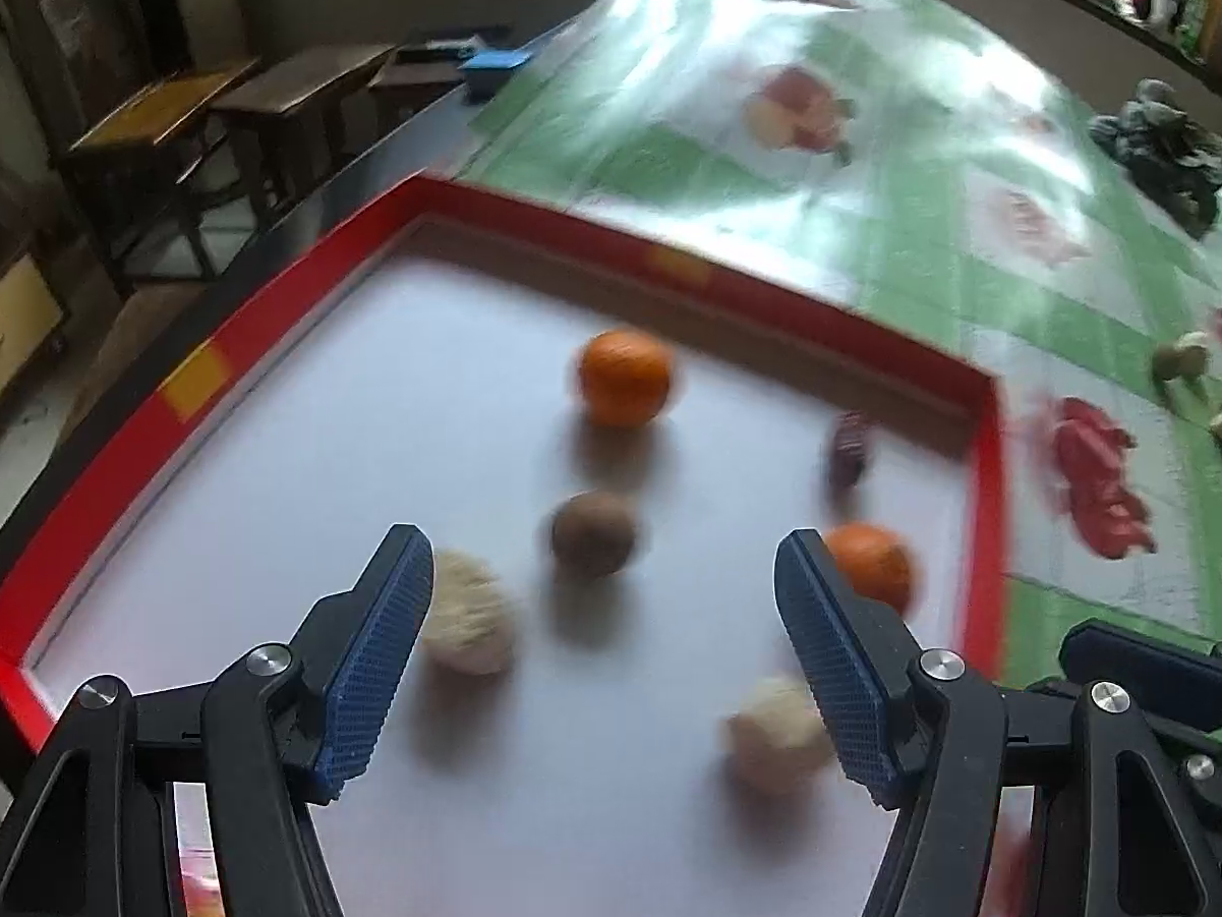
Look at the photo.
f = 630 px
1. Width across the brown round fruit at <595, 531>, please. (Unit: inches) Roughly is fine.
About 1 in across.
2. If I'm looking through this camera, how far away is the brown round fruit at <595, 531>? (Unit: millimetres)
The depth is 159 mm.
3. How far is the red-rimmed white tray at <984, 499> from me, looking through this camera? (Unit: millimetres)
Somewhere near 184 mm.
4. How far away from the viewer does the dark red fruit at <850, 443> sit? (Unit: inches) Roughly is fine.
It's roughly 8 in from the lens.
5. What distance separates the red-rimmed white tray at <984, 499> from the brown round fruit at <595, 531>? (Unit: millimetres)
135 mm
